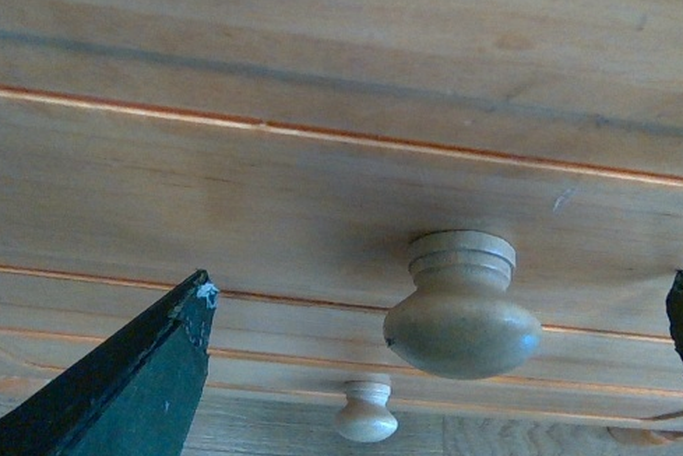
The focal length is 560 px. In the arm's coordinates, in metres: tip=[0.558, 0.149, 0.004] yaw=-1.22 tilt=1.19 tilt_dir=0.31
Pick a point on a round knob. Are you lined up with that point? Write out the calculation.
Round knob: pixel (365, 420)
Spot straight below the gripper: (430, 282)
Gap right in the picture ~ 0.000 m
Gap up in the picture ~ 0.006 m, ignoring height (the point only appears below the landing spot because of the viewpoint)
Picture right, in the arm's axes = (cos(yaw), sin(yaw)) = (cos(-1.22), sin(-1.22)) = (0.344, -0.939)
Picture up, in the arm's axes = (-sin(yaw), cos(yaw)) = (0.939, 0.344)
Move = gap right * picture right + gap up * picture up = 0.000 * (0.344, -0.939) + 0.006 * (0.939, 0.344) = (0.006, 0.002) m
New position = tip + move = (0.558, 0.149) + (0.006, 0.002) = (0.564, 0.151) m
Distance to move = sqrt(0.006**2 + 0.002**2) = 0.006 m
Lined up (within 0.02 m)? 0.006 < 0.02, so yes
